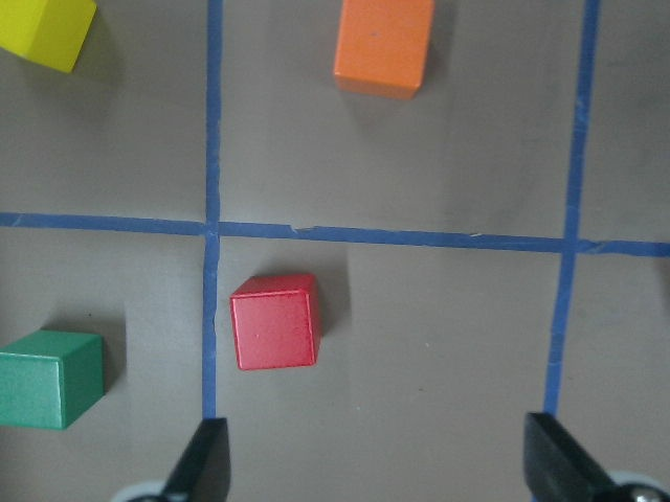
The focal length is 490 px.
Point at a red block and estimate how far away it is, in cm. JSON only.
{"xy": [273, 309], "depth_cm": 29.4}
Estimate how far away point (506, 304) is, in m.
0.337
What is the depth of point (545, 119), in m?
0.318
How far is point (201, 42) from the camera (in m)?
0.319
